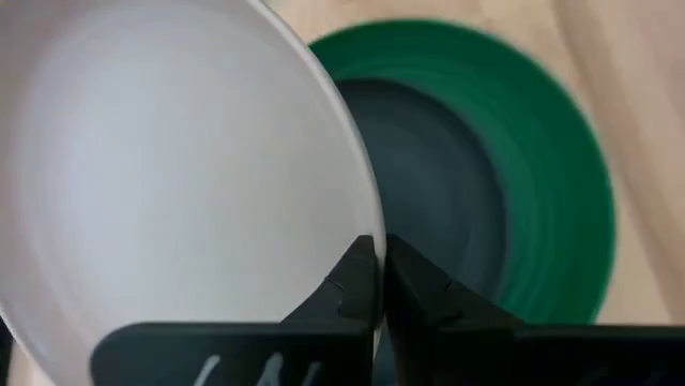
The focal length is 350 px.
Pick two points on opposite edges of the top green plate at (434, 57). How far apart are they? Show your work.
Physical size ≈ 19.4 cm
Opposite edges: (401, 20), (604, 294)
Size in pixels = √((604 − 401)² + (294 − 20)²) = 341 px
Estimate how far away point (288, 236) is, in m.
0.123
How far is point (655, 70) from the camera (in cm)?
23.2
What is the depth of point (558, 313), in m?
0.180
